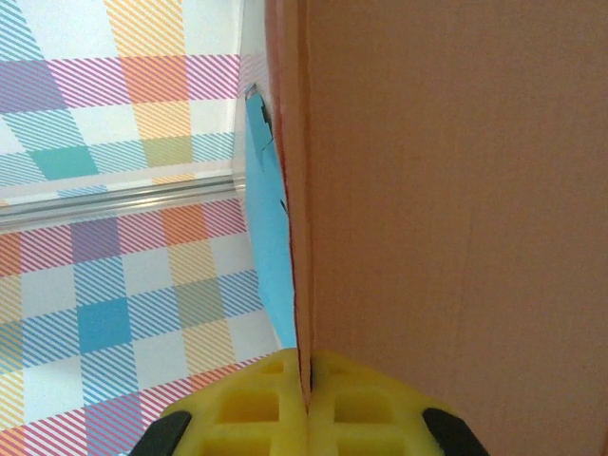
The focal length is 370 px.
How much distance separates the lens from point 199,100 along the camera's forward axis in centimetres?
60.9

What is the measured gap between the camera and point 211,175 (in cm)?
81.5

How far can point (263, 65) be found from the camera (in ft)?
1.45

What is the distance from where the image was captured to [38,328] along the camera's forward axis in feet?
2.17

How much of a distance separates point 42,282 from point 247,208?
0.43 m

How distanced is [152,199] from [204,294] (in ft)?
0.76

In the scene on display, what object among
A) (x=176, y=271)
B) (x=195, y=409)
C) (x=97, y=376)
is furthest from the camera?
(x=176, y=271)

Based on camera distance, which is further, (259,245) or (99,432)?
(99,432)

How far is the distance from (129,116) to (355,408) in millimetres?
637

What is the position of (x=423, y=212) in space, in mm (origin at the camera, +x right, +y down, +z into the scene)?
(44, -6, 133)

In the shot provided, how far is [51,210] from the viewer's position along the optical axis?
732mm

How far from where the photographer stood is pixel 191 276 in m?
0.76

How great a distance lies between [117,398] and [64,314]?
183 millimetres

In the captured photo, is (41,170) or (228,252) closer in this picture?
(41,170)

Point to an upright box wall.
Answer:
[446,209]

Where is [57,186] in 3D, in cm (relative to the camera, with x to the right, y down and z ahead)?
(-46.0, -8.1, 70.3)

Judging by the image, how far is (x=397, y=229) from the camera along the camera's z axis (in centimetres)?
13.4

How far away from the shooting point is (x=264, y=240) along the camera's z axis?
1.522ft
